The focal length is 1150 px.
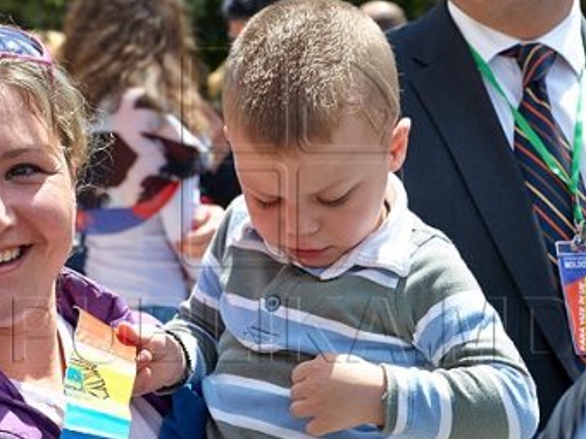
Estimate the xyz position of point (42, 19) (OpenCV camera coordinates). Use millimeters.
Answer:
(-2652, -2114, 12174)

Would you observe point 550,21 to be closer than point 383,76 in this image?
No

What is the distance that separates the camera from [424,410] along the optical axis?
6.10 ft

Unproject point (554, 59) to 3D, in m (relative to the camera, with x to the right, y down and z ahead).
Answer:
(0.63, -0.38, 2.77)

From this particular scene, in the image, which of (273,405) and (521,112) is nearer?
(273,405)

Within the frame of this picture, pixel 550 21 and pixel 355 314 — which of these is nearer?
pixel 355 314

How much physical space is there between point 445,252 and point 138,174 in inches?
88.4

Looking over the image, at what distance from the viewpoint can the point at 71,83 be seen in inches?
88.1

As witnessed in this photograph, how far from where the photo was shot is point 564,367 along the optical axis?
243cm

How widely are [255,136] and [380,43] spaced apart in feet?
1.05

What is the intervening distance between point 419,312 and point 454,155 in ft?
2.01

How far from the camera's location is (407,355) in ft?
6.82

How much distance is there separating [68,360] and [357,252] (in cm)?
55

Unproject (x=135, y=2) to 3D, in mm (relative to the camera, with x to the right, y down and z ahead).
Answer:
(-621, -855, 4535)

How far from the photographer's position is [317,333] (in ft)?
6.90

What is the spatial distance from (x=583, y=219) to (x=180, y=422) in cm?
102

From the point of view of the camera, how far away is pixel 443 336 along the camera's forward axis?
2013 mm

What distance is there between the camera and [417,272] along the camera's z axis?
2.08 meters

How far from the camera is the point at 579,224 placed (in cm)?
255

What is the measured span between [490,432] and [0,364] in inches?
32.8

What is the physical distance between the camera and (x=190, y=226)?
4.27 meters
